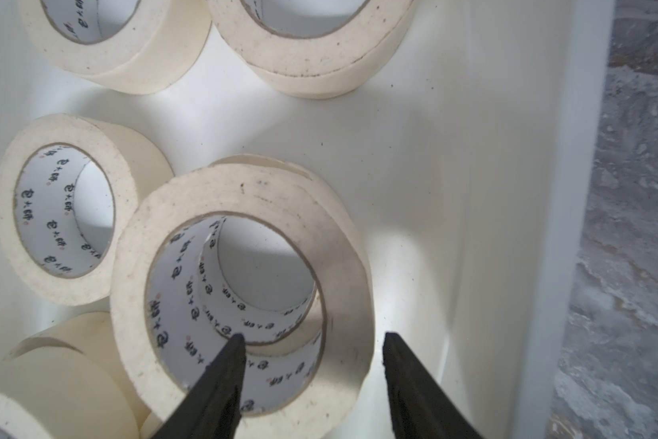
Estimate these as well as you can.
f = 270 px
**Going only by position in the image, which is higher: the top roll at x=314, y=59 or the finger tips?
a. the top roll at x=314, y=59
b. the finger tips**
a

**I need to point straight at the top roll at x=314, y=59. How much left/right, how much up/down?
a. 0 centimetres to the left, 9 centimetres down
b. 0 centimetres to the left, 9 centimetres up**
b

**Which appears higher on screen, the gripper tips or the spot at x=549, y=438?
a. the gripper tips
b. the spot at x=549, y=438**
a

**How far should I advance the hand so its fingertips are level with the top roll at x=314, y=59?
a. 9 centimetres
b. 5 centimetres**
a

